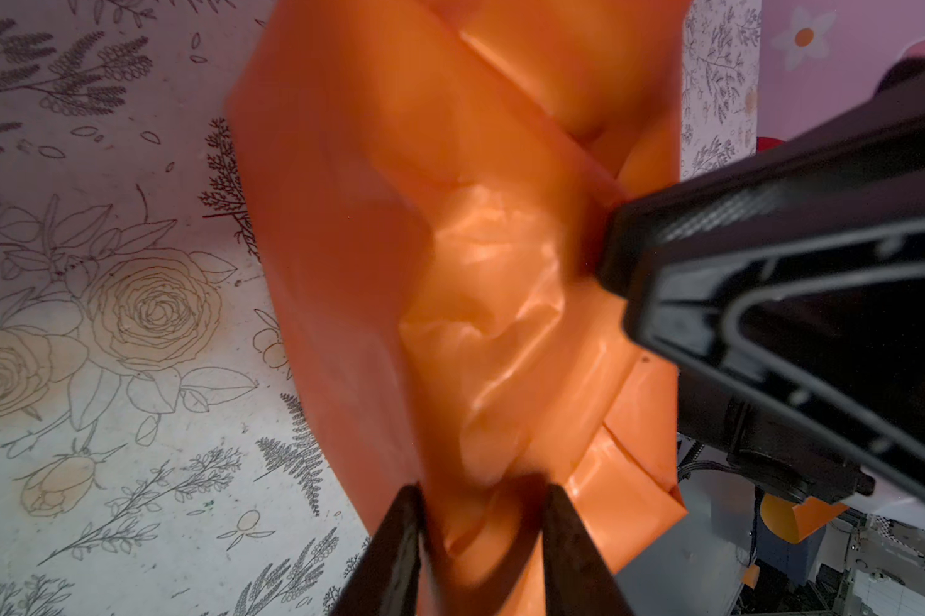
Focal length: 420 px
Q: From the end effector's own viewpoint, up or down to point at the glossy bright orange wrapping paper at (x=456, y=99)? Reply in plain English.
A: Aiming the end effector at the glossy bright orange wrapping paper at (x=456, y=99) requires, in the camera image, a move up.
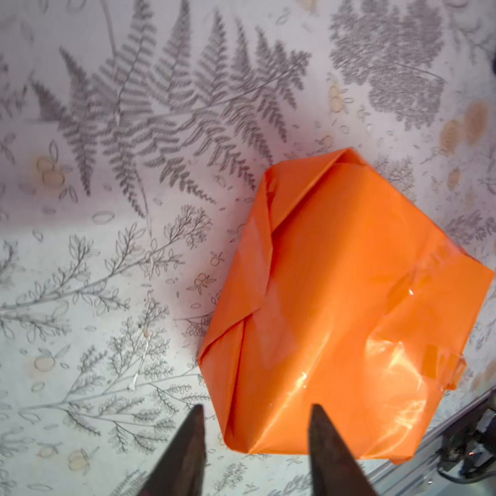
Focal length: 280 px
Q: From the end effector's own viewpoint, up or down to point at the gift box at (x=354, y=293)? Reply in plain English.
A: Aiming the end effector at the gift box at (x=354, y=293) requires, in the camera image, a move up.
